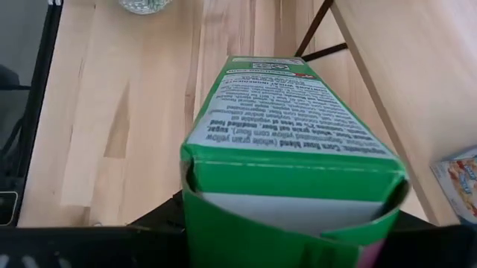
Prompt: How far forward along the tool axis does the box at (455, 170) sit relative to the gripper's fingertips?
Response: about 7.4 centimeters

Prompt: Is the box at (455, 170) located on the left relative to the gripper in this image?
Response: nope

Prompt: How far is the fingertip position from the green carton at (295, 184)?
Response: about 6.0 centimeters

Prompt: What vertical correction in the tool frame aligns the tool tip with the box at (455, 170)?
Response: down by 3.9 centimeters

